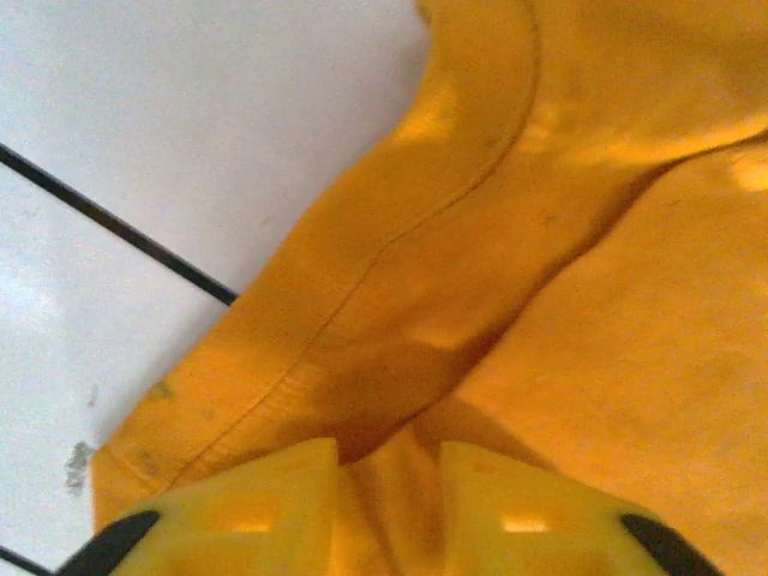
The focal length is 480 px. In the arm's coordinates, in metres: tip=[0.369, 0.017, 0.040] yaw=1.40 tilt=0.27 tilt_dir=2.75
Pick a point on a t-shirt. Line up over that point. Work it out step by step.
T-shirt: pixel (576, 240)
Going straight down, the gripper lands at: (383, 422)
Offset right in the image ~ 0.043 m
Offset up in the image ~ 0.042 m
Image right, in the arm's axes = (cos(yaw), sin(yaw)) = (cos(1.40), sin(1.40)) = (0.170, 0.985)
Image up, in the arm's axes = (-sin(yaw), cos(yaw)) = (-0.985, 0.170)
Move = offset right * image right + offset up * image up = 0.043 * (0.170, 0.985) + 0.042 * (-0.985, 0.170) = (-0.034, 0.049) m
Target = tip + move = (0.369, 0.017) + (-0.034, 0.049) = (0.335, 0.066) m
Length of the move = sqrt((-0.034)**2 + 0.049**2) = 0.060 m
Lined up before the move (within 0.02 m)? 0.060 >= 0.02, so no
